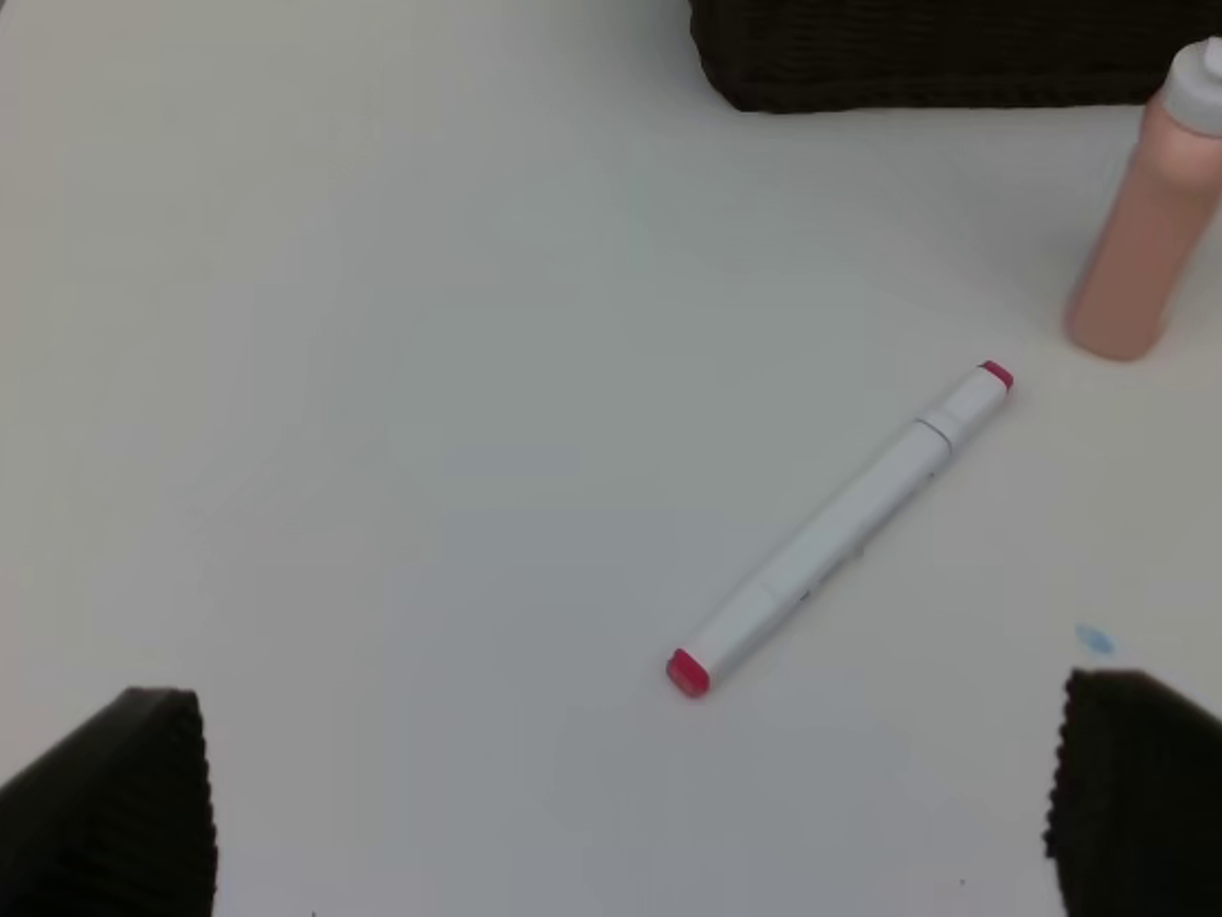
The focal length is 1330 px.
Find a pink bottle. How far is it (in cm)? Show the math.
Location: (1159, 216)
Edges: (1123, 176), (1210, 219)
Size in the image = sqrt((1210 - 1123)^2 + (219 - 176)^2) = 97 px
Real size: about 2.6 cm
Depth = focal length * real size / size in the image = 1330 * 2.6 / 97 = 35.6 cm
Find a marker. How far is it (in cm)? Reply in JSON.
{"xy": [840, 528], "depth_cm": 38.3}
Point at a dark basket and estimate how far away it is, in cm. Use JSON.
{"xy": [935, 16], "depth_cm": 45.7}
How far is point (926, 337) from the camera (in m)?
0.440
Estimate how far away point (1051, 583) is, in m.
0.381
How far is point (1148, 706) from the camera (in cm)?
10.9
